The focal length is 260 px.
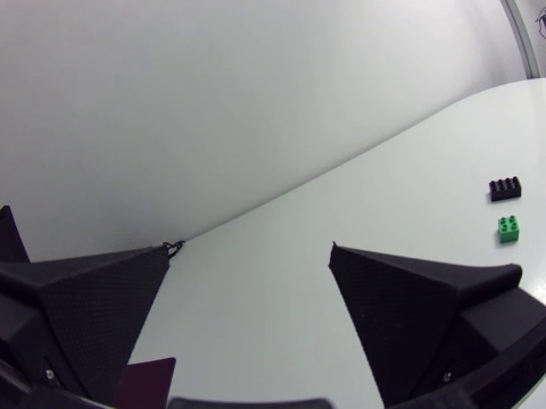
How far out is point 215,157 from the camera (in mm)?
775

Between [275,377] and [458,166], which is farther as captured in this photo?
[458,166]

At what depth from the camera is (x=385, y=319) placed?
0.233ft

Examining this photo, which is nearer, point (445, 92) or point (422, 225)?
point (422, 225)

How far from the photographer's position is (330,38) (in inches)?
25.98

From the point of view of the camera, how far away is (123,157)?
745 mm

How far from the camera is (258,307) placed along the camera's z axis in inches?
16.74

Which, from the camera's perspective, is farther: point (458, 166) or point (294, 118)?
point (294, 118)

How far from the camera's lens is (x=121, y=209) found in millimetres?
815

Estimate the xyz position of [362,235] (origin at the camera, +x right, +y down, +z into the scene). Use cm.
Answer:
(16.6, 5.9, 45.7)

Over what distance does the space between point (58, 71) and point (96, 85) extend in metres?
0.21

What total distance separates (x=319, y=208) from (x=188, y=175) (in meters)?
0.43

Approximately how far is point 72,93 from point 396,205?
1.03 m

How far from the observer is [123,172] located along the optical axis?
0.76 metres

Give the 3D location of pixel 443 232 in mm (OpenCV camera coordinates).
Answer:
(272, 49, 346)

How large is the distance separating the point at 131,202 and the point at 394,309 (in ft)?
2.99

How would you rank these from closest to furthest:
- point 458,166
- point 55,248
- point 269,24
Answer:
point 458,166
point 269,24
point 55,248

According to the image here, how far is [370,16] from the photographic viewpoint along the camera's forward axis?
0.63m

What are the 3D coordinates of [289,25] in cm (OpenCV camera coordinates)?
(6.3, -53.0, 63.8)

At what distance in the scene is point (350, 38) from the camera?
2.173 feet

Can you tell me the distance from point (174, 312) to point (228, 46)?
0.73 m

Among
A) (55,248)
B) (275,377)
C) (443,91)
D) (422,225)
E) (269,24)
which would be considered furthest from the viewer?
(55,248)

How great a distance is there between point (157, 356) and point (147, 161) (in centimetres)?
59.7
